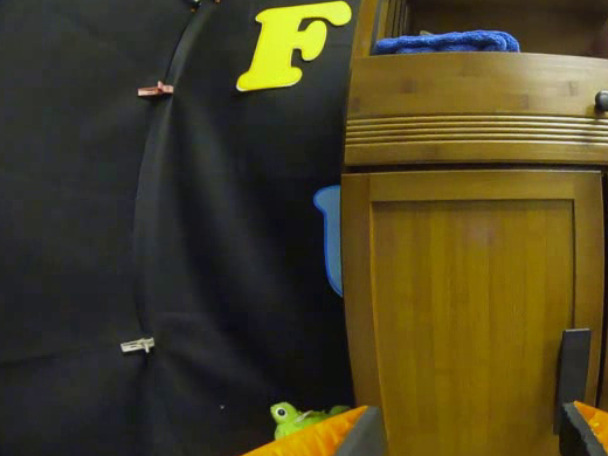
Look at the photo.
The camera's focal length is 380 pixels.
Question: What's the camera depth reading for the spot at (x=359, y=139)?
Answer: 39.6 centimetres

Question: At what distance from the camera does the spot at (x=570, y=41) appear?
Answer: 61.8 centimetres

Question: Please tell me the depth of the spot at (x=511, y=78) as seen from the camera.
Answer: 33.6 centimetres

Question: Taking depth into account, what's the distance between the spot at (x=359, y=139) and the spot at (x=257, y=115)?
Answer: 60.9 centimetres

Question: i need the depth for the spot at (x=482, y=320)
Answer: 34.6 centimetres

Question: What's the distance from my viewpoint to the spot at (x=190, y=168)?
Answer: 96.1 centimetres

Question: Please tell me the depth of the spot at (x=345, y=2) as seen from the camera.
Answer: 91.2 centimetres

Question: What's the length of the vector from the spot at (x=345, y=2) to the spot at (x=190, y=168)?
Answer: 66.4 centimetres

